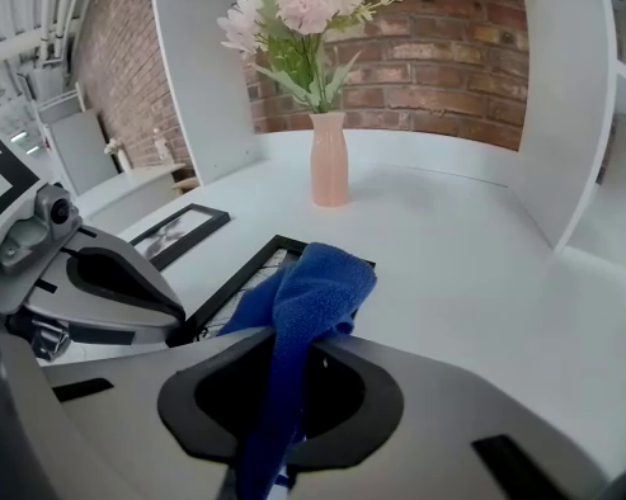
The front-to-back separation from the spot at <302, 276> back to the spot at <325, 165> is 13.1 centimeters.
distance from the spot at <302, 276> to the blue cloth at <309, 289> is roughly 1.1 centimeters
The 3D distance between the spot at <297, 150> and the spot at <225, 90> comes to 26.0 centimeters.
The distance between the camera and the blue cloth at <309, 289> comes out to 10.7 centimeters.
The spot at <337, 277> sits 11.5 centimeters from the camera.
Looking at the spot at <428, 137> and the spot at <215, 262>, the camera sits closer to the spot at <215, 262>.
